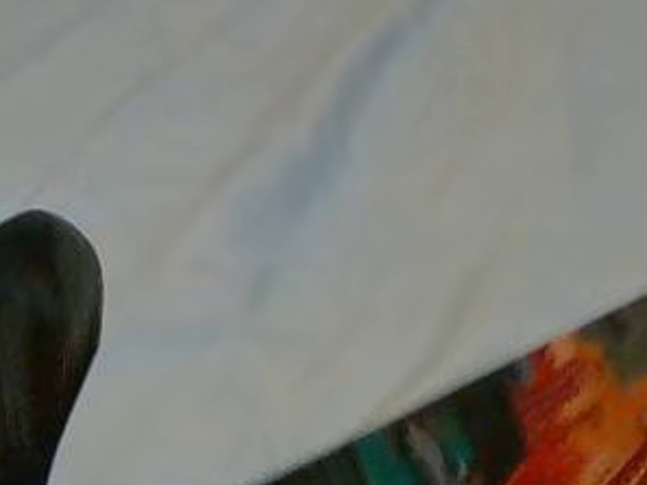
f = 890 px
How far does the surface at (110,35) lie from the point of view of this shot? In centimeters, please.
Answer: 52.1 cm
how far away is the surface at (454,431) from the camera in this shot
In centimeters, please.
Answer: 26.0 cm
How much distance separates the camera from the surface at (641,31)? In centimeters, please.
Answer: 49.3 cm
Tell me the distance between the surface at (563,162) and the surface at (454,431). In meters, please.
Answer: 0.171 m
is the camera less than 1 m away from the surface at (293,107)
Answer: yep
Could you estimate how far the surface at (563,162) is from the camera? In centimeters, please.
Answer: 38.9 cm
